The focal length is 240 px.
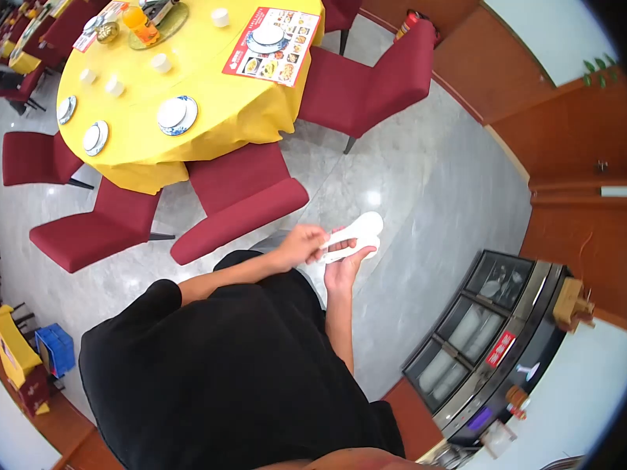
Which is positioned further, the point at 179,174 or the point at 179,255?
the point at 179,174

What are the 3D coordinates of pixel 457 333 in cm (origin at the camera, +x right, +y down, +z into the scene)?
(106.7, 70.8, 143.0)

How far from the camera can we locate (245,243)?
4.622 ft

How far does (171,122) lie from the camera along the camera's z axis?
2.180ft

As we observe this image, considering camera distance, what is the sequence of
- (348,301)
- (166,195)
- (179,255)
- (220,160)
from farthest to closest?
(166,195)
(220,160)
(179,255)
(348,301)

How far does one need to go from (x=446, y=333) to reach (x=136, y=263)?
2.360m

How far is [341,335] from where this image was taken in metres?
0.469

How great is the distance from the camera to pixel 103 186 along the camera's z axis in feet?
2.916

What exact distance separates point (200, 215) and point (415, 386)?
1998mm

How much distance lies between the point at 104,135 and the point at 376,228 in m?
1.045

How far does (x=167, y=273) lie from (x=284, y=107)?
134.8 centimetres

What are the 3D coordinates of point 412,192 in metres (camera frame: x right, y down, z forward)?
(0.700, -0.295, 1.583)

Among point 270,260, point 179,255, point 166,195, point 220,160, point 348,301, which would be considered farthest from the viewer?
point 166,195

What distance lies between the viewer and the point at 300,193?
0.607m

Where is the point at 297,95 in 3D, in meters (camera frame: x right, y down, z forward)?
(-0.057, -0.603, 0.920)

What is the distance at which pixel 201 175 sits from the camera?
0.967m

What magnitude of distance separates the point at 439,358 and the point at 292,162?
171.9 centimetres

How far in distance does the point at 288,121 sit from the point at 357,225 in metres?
0.750

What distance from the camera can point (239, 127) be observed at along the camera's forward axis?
2.605ft

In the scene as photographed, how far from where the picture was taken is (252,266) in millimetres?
425

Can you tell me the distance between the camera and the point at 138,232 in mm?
961

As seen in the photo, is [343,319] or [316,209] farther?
[316,209]
